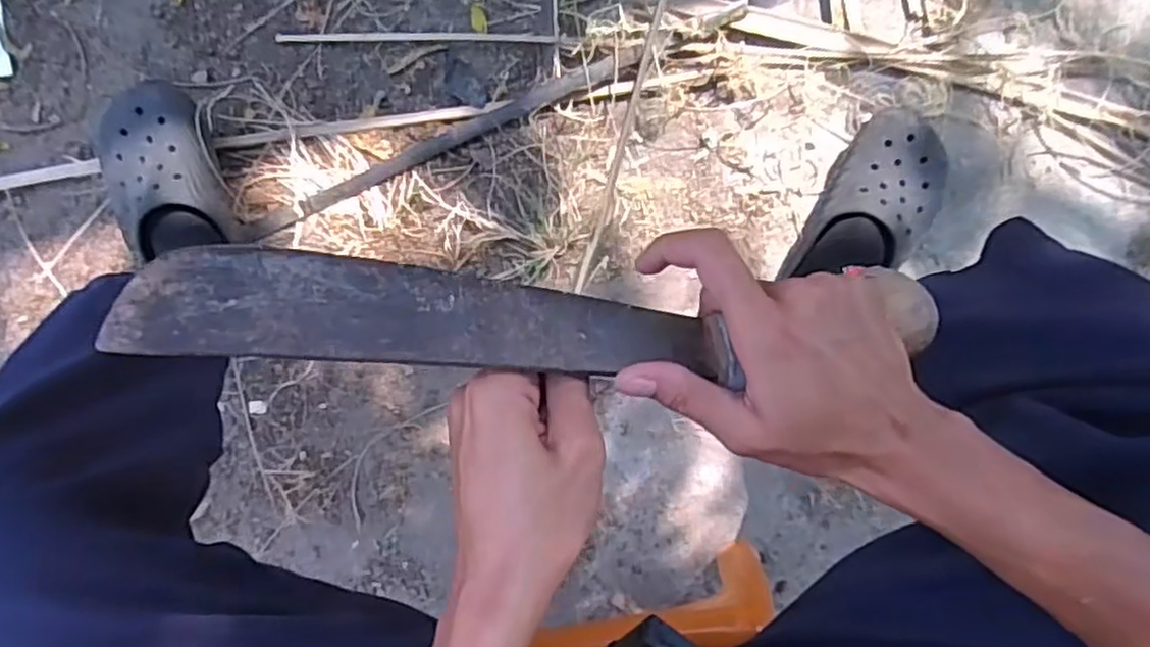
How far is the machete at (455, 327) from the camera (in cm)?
34.2
